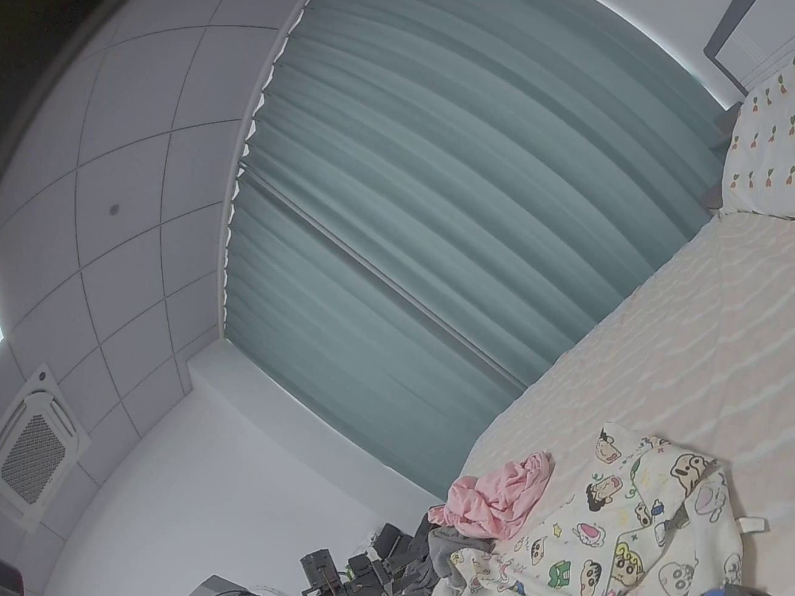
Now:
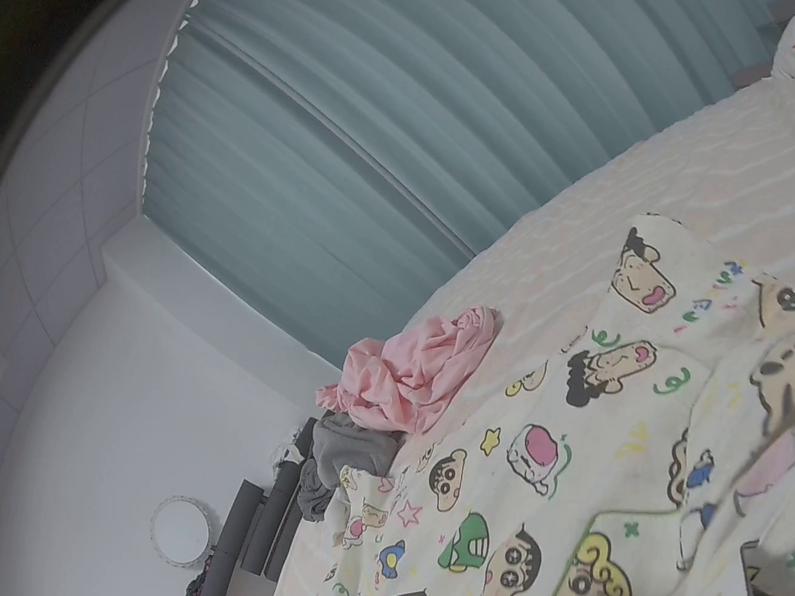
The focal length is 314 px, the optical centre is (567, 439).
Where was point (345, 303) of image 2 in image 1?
[415, 426]
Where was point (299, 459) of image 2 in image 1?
[376, 557]
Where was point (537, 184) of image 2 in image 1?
[564, 321]
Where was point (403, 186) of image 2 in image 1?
[459, 333]
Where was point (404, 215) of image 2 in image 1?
[462, 355]
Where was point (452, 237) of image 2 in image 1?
[501, 370]
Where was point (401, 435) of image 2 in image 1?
[493, 541]
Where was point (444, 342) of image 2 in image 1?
[518, 480]
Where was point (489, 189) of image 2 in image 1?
[528, 331]
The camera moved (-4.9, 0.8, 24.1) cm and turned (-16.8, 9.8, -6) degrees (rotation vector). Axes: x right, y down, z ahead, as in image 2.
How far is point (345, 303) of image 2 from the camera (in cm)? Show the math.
In image 1: (415, 426)
Lens distortion: too large to triangulate
Depth ≈ 162.4 cm
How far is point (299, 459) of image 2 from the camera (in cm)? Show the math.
In image 1: (376, 557)
Lens distortion: too large to triangulate
Depth ≈ 184.1 cm
